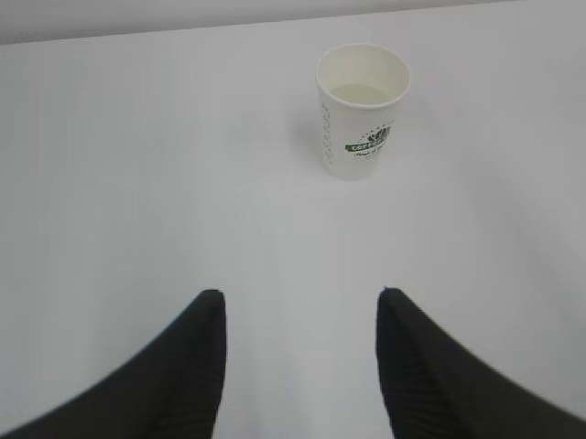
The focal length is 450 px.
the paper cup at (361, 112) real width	7.2 cm.
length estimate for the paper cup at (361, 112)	12.2 cm.
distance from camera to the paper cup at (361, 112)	37.8 cm.
